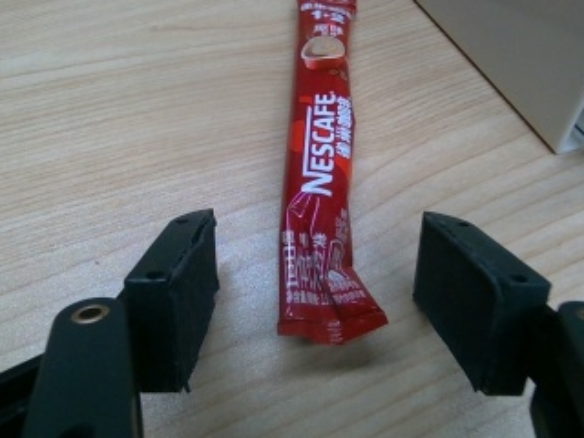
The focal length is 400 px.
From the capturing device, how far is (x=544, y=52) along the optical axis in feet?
0.415

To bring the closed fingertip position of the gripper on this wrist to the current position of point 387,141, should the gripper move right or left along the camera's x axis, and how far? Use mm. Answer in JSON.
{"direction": "right", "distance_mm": 27}

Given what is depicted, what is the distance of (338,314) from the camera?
9.3 centimetres

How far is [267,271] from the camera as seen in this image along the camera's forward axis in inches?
4.35

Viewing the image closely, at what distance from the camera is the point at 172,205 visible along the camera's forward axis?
12.0 centimetres

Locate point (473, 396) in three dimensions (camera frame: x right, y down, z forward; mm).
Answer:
(44, 43, 96)

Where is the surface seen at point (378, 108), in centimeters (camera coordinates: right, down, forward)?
(3.1, -4.0, 14.4)

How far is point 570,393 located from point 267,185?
0.091 m

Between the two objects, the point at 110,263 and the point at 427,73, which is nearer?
the point at 110,263

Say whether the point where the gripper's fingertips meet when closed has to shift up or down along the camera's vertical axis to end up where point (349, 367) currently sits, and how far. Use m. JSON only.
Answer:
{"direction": "down", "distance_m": 0.029}

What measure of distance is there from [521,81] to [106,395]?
15.2 cm

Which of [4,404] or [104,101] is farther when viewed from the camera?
[104,101]

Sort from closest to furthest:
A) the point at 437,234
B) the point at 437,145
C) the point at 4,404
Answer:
the point at 4,404
the point at 437,234
the point at 437,145

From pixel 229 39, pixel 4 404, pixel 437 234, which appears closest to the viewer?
pixel 4 404

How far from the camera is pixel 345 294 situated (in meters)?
0.097

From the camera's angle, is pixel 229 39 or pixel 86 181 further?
pixel 229 39

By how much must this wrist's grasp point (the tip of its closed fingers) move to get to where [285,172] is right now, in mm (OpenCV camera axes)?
(-8, -22, 5)

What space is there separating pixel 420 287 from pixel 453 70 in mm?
98

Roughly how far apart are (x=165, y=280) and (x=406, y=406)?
0.066m

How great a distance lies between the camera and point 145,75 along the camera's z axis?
5.84 inches

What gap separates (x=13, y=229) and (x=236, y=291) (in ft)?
0.228

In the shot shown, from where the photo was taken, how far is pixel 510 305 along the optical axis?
64mm

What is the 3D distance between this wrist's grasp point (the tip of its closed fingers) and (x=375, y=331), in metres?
0.029

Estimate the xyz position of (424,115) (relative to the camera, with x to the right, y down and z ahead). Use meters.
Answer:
(0.047, -0.037, 0.143)

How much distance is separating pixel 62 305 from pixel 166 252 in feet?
0.164

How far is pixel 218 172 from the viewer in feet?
0.416

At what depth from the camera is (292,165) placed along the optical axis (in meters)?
0.117
